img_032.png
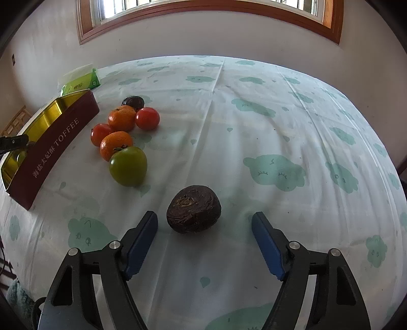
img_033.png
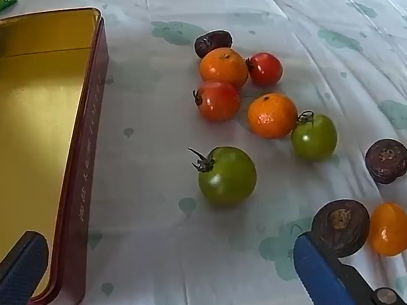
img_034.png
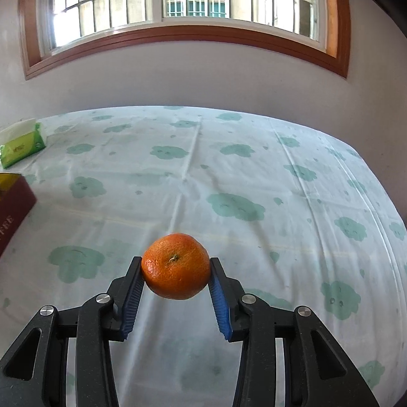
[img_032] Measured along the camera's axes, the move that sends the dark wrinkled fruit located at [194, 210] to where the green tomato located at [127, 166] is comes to 58 mm left, 29 mm up and 22 mm forward.
